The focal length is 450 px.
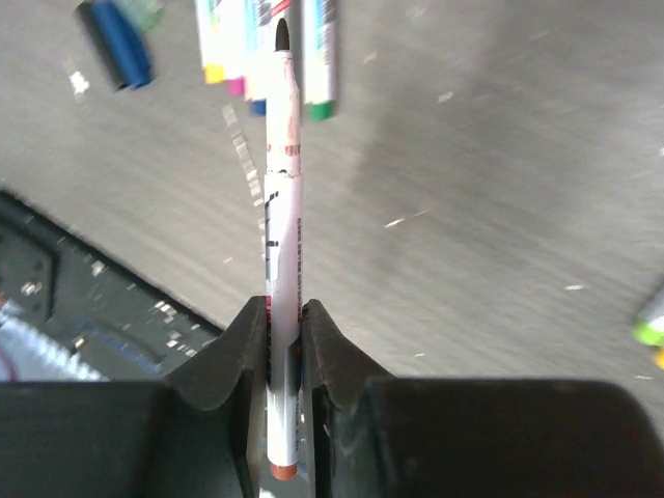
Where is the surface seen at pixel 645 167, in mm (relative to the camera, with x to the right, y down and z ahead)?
(112, -29, 171)

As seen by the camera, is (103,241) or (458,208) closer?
(458,208)

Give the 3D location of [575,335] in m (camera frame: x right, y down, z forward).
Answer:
(0.105, 0.038, 0.203)

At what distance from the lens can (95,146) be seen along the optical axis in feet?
0.831

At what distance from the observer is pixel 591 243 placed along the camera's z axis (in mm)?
186

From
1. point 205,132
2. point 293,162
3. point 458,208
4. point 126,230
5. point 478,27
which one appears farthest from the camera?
point 126,230

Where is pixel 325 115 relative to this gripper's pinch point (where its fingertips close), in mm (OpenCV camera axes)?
(13, -78, 47)

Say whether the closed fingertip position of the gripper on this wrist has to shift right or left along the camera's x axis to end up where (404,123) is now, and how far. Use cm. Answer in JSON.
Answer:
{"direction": "right", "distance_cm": 4.6}

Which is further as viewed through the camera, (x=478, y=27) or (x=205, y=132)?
(x=205, y=132)

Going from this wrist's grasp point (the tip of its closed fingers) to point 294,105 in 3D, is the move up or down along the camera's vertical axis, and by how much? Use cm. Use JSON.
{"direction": "up", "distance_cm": 5.5}

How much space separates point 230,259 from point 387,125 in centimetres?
11.6

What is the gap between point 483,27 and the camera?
0.558ft

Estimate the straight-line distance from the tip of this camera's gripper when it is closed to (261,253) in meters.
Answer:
0.098

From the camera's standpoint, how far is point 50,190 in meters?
0.281

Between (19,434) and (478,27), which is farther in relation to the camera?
(478,27)

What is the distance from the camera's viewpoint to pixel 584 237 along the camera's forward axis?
0.612 ft

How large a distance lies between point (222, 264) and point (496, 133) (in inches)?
6.15

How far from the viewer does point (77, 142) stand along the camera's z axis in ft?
0.842

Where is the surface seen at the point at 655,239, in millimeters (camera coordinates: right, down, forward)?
(121, -4, 179)

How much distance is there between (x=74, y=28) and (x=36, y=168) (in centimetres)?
9.9

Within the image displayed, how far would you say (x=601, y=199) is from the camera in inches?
7.06

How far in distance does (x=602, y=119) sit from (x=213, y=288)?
0.206 m

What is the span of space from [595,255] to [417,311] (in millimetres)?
78

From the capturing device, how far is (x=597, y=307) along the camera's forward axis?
195 millimetres

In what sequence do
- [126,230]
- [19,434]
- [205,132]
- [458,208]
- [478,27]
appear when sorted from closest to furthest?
[19,434], [478,27], [458,208], [205,132], [126,230]

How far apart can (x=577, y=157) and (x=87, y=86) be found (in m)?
0.243

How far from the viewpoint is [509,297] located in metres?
0.206
